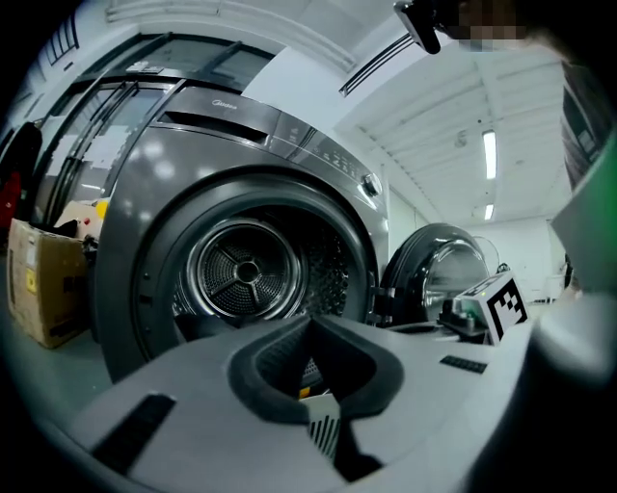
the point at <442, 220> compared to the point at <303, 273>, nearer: the point at <303, 273>
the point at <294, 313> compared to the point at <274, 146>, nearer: the point at <274, 146>
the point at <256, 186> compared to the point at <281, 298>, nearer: the point at <256, 186>
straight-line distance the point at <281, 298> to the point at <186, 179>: 0.653 meters
